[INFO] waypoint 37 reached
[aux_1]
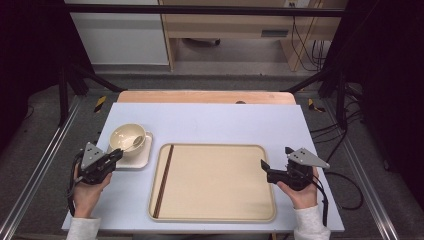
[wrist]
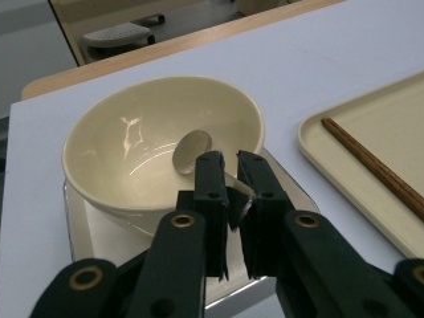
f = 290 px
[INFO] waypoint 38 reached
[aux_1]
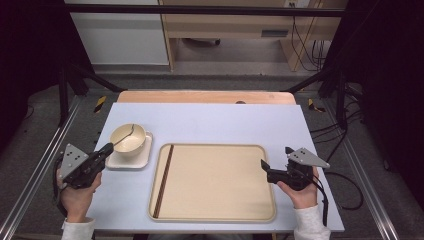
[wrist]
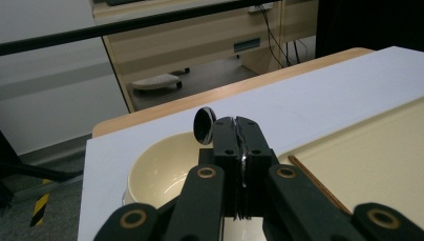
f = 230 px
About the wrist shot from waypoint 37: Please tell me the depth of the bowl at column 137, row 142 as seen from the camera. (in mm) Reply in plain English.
I'd estimate 222 mm.
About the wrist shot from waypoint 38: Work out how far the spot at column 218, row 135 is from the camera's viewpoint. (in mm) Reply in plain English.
Roughly 94 mm from the viewpoint.
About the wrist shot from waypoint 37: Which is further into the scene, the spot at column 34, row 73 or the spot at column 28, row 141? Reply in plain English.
The spot at column 34, row 73 is deeper.
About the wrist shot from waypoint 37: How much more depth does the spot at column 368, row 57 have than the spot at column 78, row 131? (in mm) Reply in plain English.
It's 154 mm farther away.
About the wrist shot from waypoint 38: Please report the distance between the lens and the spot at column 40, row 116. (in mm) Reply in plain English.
It's roughly 1248 mm from the lens.
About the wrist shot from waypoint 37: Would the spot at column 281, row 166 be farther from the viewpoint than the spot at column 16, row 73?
no
